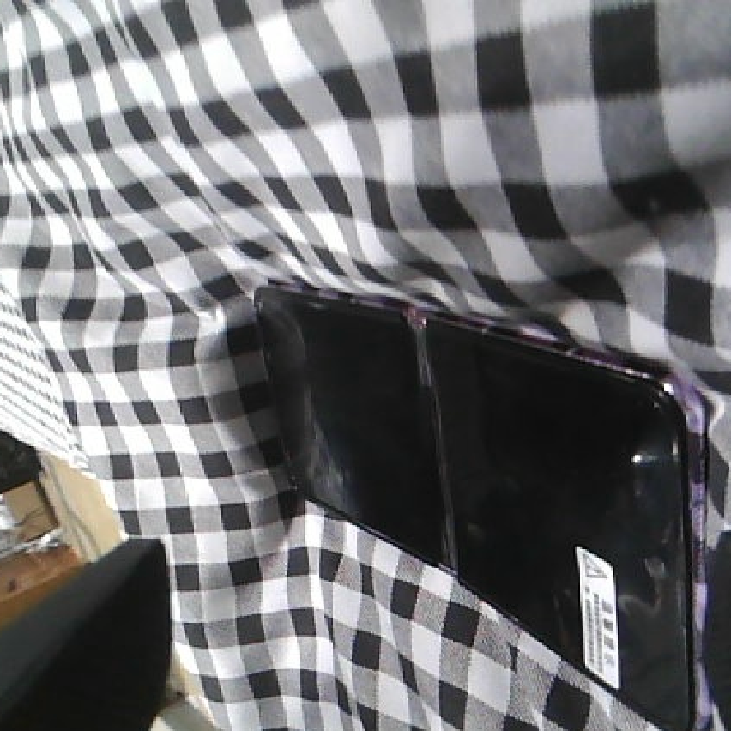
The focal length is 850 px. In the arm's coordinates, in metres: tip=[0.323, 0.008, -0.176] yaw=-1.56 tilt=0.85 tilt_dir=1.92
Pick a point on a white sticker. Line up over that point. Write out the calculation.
White sticker: at (596, 610)
Where the gripper would land: (620, 472)
Gap right in the image ≈ 0.002 m
Gap up in the image ≈ -0.031 m
Image right, in the arm's axes = (cos(yaw), sin(yaw)) = (cos(-1.56), sin(-1.56)) = (0.011, -1.000)
Image up, in the arm's axes = (-sin(yaw), cos(yaw)) = (1.000, 0.011)
Move = gap right × image right + gap up × image up = 0.002 × (0.011, -1.000) + (-0.031) × (1.000, 0.011) = (-0.031, -0.002) m
Target = tip + move = (0.323, 0.008) + (-0.031, -0.002) = (0.292, 0.006) m
Length of the move = √((-0.031)² + (-0.002)²) = 0.031 m
Lined up before moving (within 0.02 m)? 0.031 ≥ 0.02, so no
